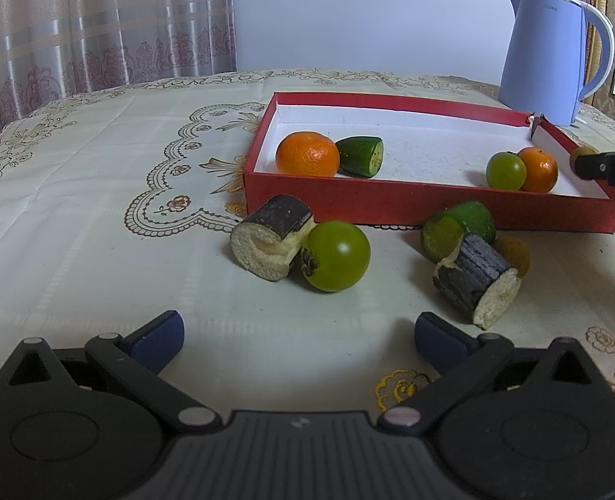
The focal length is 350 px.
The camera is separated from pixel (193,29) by 97.2 cm.
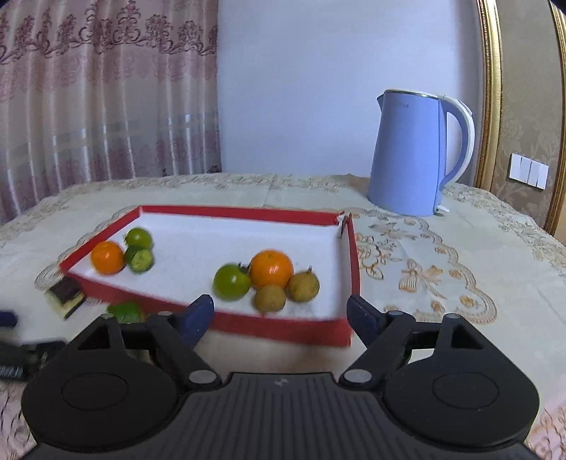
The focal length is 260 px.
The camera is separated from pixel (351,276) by 23.8 cm.
